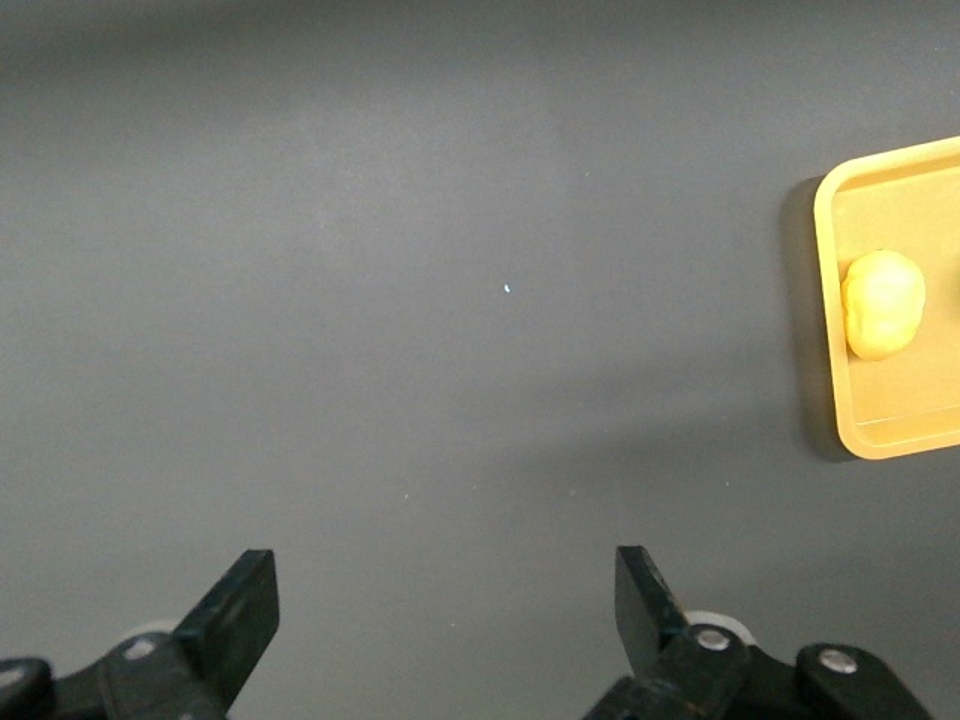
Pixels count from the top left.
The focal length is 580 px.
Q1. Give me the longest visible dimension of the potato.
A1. 89 mm

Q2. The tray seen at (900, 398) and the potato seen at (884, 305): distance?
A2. 116 mm

